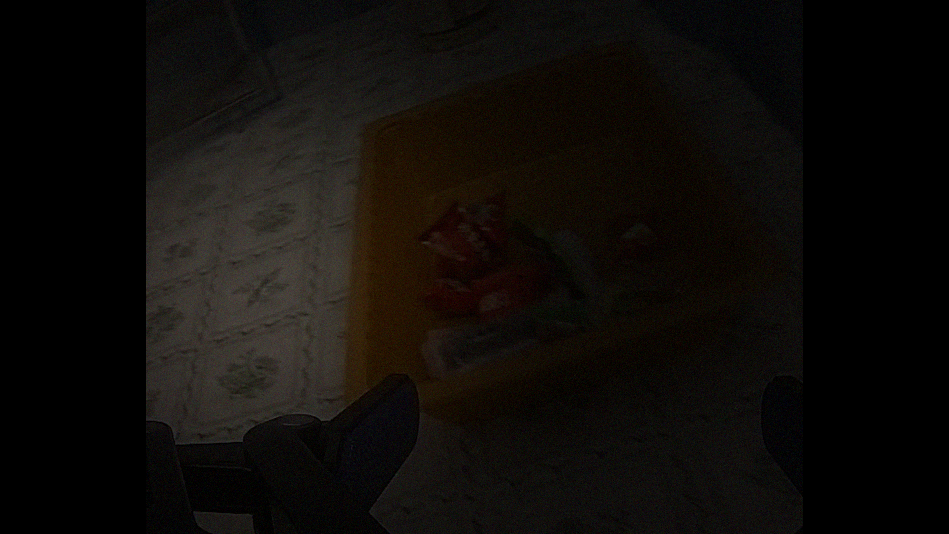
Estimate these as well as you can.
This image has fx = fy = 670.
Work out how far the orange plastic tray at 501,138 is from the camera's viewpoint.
I'd say 503 mm.

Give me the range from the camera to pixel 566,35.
Estimated at 640 mm.

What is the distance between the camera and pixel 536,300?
Maybe 393 mm.

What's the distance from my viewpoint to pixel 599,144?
It's 501 mm away.

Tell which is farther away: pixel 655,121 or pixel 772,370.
Pixel 655,121 is deeper.

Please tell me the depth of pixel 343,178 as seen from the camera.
Its depth is about 585 mm.

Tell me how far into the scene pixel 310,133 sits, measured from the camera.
670 mm.

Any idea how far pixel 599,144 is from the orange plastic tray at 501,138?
That's roughly 73 mm.

